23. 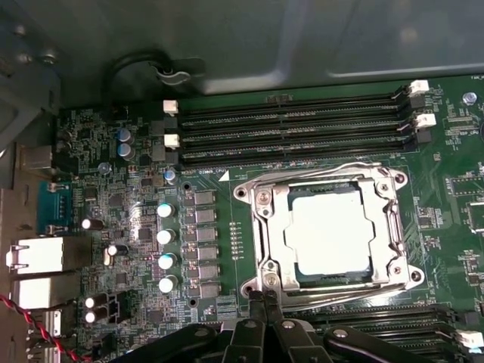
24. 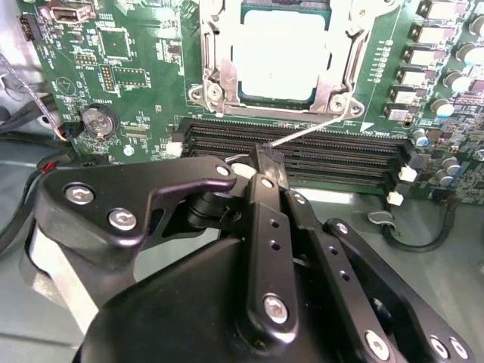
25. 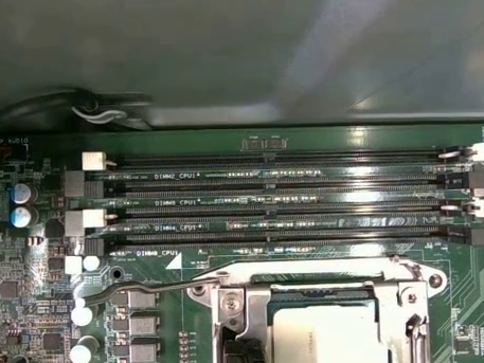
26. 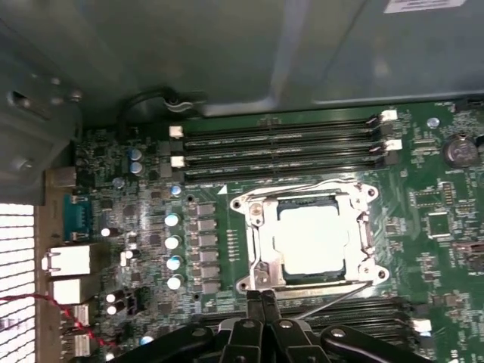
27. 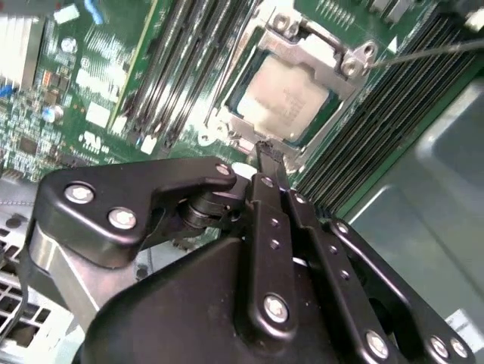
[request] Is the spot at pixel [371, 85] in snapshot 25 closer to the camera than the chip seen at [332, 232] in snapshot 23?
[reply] Yes.
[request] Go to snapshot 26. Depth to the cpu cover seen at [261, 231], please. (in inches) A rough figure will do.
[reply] 8
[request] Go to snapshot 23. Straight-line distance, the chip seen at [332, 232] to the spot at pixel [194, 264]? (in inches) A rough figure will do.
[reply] 3
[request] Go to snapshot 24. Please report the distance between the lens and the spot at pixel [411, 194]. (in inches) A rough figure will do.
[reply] 8
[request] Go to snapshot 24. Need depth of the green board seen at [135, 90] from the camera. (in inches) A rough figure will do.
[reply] 7
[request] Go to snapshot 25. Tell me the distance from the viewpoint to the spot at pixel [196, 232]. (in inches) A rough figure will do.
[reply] 6
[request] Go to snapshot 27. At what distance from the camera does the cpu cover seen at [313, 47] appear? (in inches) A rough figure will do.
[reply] 6
